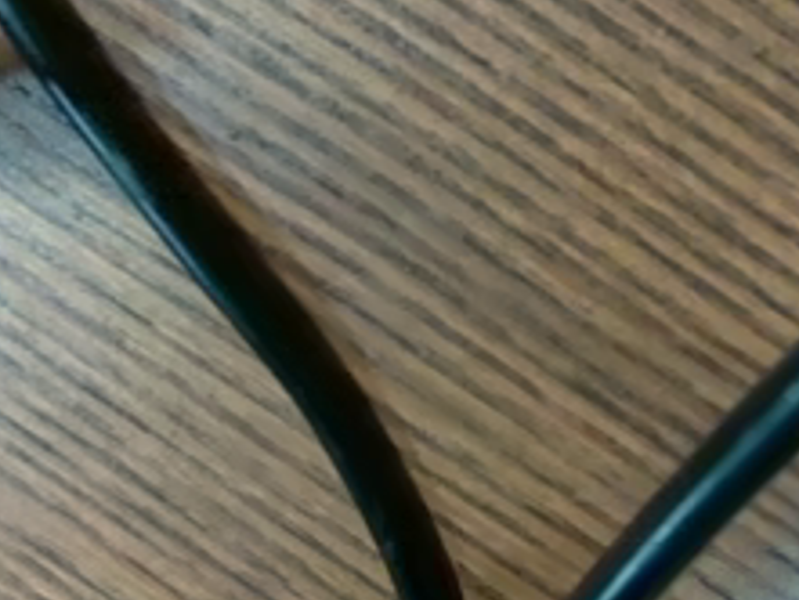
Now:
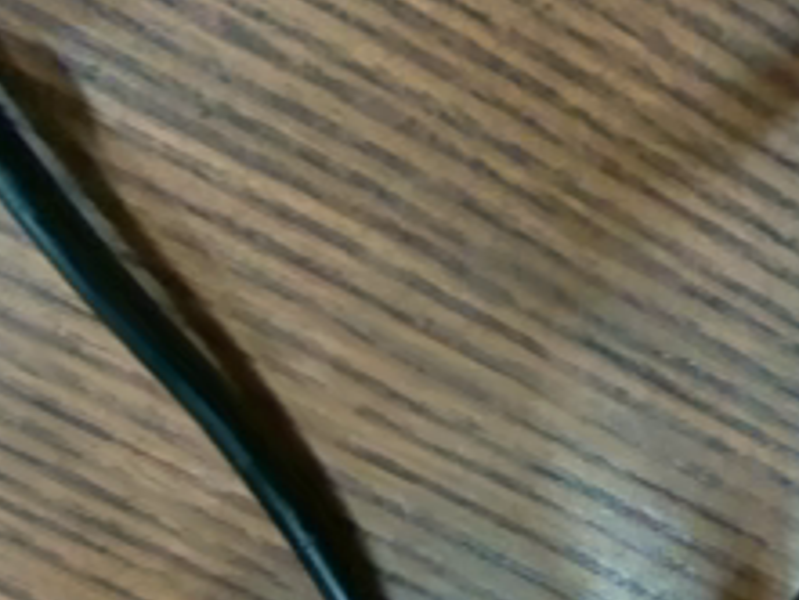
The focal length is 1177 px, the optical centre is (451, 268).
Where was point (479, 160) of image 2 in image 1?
[480, 200]
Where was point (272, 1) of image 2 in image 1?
[296, 36]
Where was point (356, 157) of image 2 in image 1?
[367, 187]
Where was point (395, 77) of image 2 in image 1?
[404, 114]
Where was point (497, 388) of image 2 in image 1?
[495, 425]
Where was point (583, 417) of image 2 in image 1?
[578, 465]
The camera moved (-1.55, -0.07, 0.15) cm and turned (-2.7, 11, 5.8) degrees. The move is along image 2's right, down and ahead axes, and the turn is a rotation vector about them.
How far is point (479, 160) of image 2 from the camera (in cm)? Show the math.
Match in image 1: (480, 200)
Lens distortion: small
With the camera's turn undone = (480, 200) rotated by (2.7, -11, -5.8) degrees = (242, 152)
Parallax in x = 242 - 479 = -237 px
Pixels from centre = 242 - 451 = -209 px
Depth = (focal length × move right - pixels from centre × move ahead) / parallax = (1177 × (-1.55) - (-209) × 0.15) / (-237) = (-1824.35 - (-31.35)) / (-237) = -1793 / (-237) = 7.6 cm
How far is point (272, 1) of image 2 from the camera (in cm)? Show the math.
Match in image 1: (296, 36)
Lens distortion: small
With the camera's turn undone = (296, 36) rotated by (2.7, -11, -5.8) degrees = (27, -5)
Parallax in x = 27 - 272 = -245 px
Pixels from centre = 27 - 451 = -424 px
Depth = (focal length × move right - pixels from centre × move ahead) / parallax = (1177 × (-1.55) - (-424) × 0.15) / (-245) = (-1824.35 - (-63.6)) / (-245) = -1760.75 / (-245) = 7.2 cm
